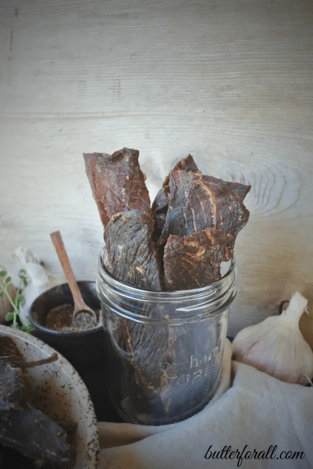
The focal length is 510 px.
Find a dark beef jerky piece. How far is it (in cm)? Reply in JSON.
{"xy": [201, 208], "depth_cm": 30.2}
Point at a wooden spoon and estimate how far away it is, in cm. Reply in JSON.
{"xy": [71, 278], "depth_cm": 42.8}
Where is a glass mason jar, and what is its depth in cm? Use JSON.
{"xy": [164, 346], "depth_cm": 32.3}
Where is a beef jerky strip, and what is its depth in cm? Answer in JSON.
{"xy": [143, 276], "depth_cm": 31.1}
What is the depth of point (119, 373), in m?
0.358
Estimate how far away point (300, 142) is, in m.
0.393
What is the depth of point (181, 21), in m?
0.387
